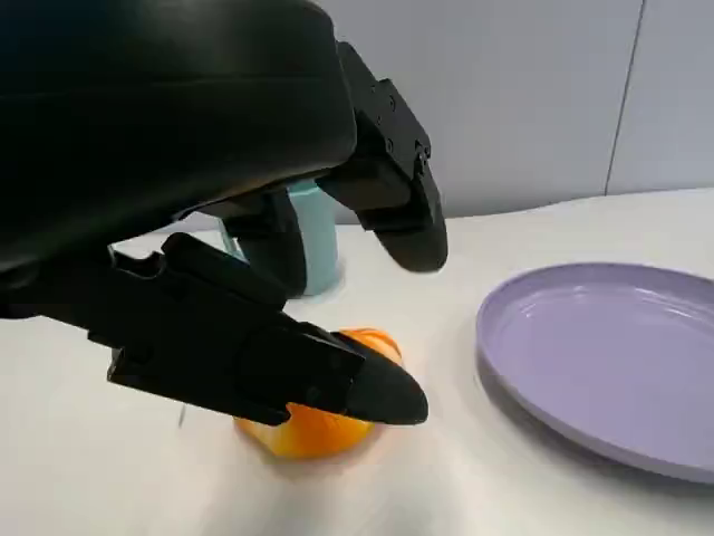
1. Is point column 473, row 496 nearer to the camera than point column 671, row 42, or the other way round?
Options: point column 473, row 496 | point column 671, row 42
point column 473, row 496
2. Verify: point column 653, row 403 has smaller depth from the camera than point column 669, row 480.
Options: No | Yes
No
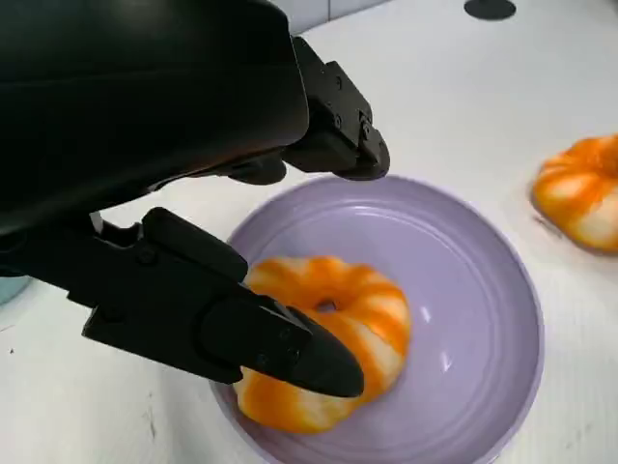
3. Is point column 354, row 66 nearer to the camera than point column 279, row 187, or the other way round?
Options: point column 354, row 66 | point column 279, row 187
point column 279, row 187
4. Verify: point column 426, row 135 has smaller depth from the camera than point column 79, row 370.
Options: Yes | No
No
